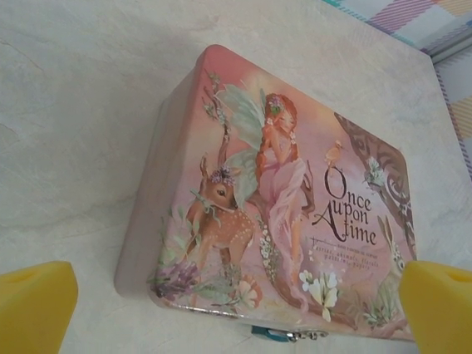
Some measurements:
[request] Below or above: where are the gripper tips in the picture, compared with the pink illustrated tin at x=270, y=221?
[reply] Below.
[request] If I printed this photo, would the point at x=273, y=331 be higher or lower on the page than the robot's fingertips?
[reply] Lower.
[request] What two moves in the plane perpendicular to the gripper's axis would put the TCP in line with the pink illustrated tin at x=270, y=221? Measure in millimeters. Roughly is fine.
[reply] Right: 22 millimeters / down: 60 millimeters.
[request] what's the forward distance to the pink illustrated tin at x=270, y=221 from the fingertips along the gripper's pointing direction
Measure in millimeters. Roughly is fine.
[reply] About 105 millimeters.
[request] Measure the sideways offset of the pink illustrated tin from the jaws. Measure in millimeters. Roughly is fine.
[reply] Right: 22 millimeters.
